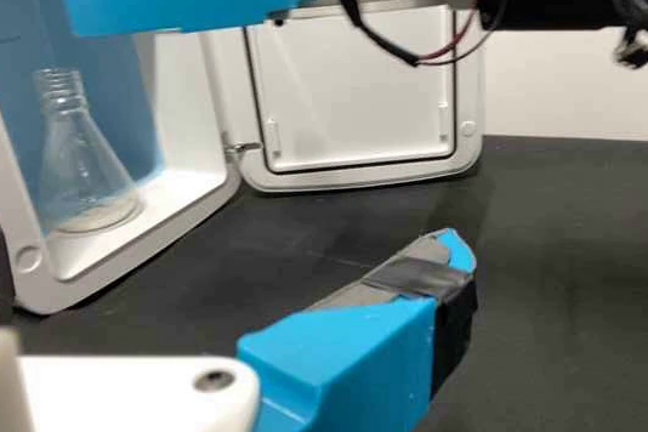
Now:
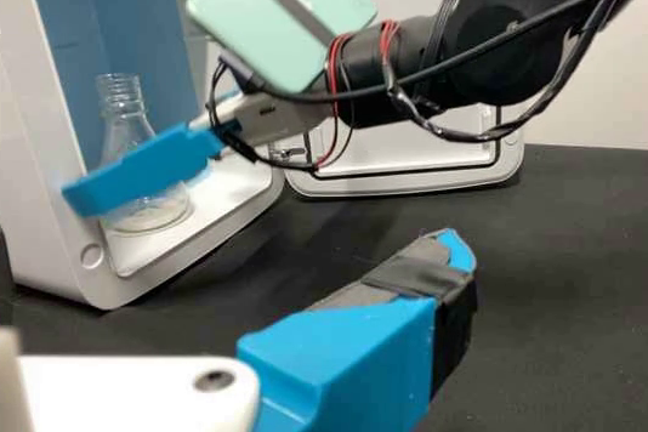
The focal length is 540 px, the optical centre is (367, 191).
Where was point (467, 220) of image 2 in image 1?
[431, 213]
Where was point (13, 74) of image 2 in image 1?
out of view
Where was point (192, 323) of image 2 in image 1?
[137, 325]
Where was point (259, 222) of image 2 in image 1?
[214, 220]
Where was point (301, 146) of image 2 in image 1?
[257, 140]
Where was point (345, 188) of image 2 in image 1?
[304, 183]
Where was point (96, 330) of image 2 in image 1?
[36, 336]
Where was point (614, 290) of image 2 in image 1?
[566, 279]
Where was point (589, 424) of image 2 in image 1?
[535, 414]
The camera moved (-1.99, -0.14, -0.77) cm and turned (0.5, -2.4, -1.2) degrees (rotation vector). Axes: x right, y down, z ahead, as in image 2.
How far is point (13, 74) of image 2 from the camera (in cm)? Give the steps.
Match in image 1: out of view, so can't triangulate
Estimated depth ≈ 34.6 cm
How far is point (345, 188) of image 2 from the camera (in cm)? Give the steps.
Match in image 1: (304, 183)
Lens distortion: small
Without the rotation = (304, 183) rotated by (-0.5, 2.4, 1.2) degrees = (327, 187)
Shift in x = 327 - 345 = -18 px
Pixels from centre = 327 - 367 = -40 px
Depth = (focal length · move right - pixels from centre · move ahead) / shift = (540 · (-1.99) - (-40) · (-0.77)) / (-18) = (-1074.6 - 30.8) / (-18) = -1105.4 / (-18) = 61.4 cm
